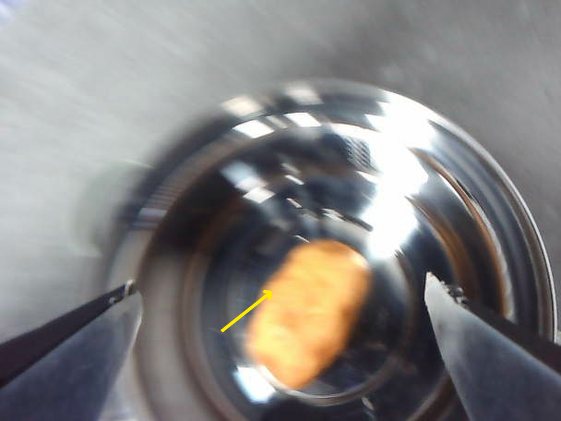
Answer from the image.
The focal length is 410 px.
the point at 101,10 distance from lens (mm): 488
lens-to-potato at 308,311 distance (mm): 236
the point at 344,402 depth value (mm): 266
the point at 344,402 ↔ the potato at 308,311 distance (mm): 76
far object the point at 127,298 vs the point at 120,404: point at 120,404
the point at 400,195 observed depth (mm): 271
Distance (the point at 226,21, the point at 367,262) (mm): 300
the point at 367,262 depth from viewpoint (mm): 302
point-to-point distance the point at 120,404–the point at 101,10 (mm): 445
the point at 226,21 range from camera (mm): 442
